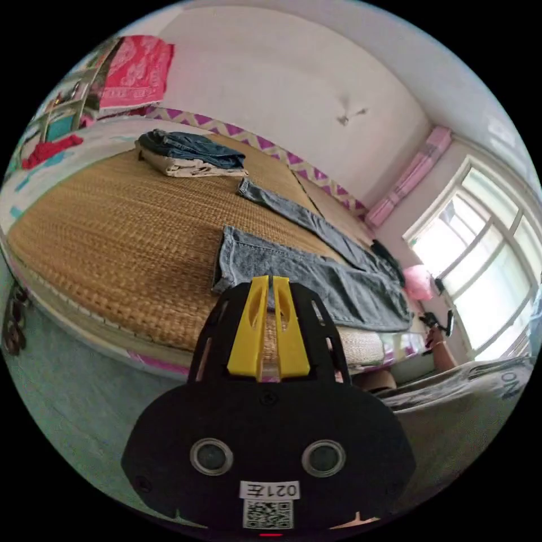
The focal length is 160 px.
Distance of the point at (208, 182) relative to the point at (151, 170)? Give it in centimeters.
~18.1 centimeters
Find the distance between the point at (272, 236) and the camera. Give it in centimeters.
~37.5 centimeters
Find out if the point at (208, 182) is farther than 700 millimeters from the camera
Nope
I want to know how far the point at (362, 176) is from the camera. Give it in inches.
~65.1 inches
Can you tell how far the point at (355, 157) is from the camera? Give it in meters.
~1.478 meters
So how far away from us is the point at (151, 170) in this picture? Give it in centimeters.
~31.3 centimeters
